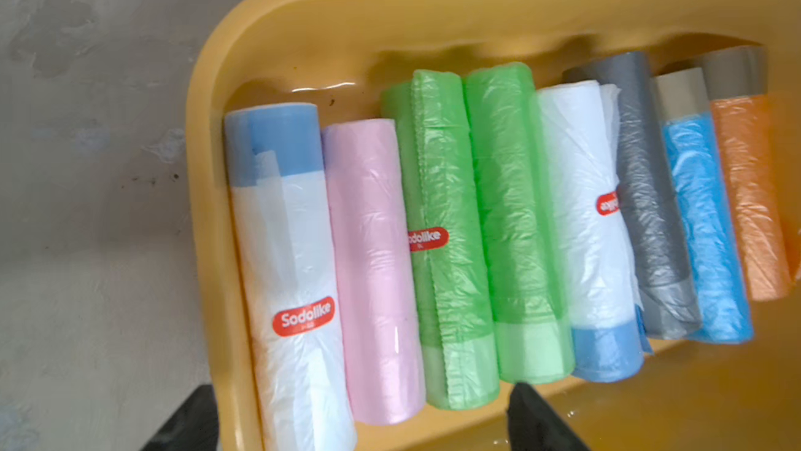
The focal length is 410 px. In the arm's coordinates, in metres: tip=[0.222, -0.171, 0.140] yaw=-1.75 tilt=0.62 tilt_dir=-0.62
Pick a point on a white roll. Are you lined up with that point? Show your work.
White roll: at (294, 294)
Spot straight below the gripper: (310, 313)
Error right in the image ≈ -0.007 m
Error up in the image ≈ 0.008 m
Image right, in the arm's axes = (cos(yaw), sin(yaw)) = (cos(-1.75), sin(-1.75)) = (-0.178, -0.984)
Image up, in the arm's axes = (-sin(yaw), cos(yaw)) = (0.984, -0.178)
Move = error right * image right + error up * image up = -0.007 * (-0.178, -0.984) + 0.008 * (0.984, -0.178) = (0.009, 0.005) m
Goal = tip + move = (0.222, -0.171) + (0.009, 0.005) = (0.231, -0.166) m
Length of the move = sqrt(0.009^2 + 0.005^2) = 0.010 m
Lined up (within 0.02 m)? 0.010 < 0.02, so yes
